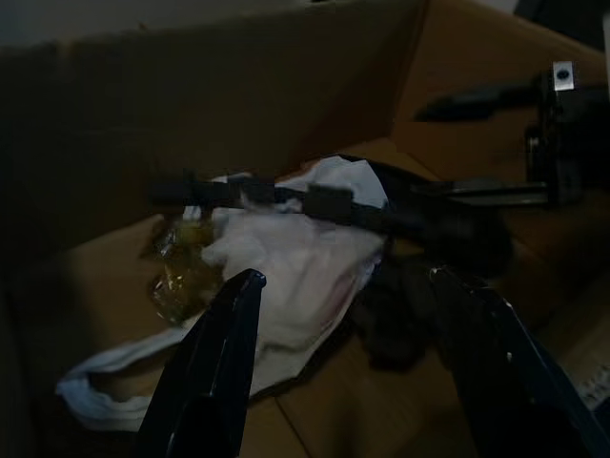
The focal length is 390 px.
please estimate depth for the spot at 445,316

That's 3.8 in.

please estimate depth for the crumpled white plastic bag at pixel 285,271

That's 9.9 in.

please estimate depth for the spot at 287,188

That's 10.8 in.

please estimate depth for the spot at 477,284

That's 3.5 in.

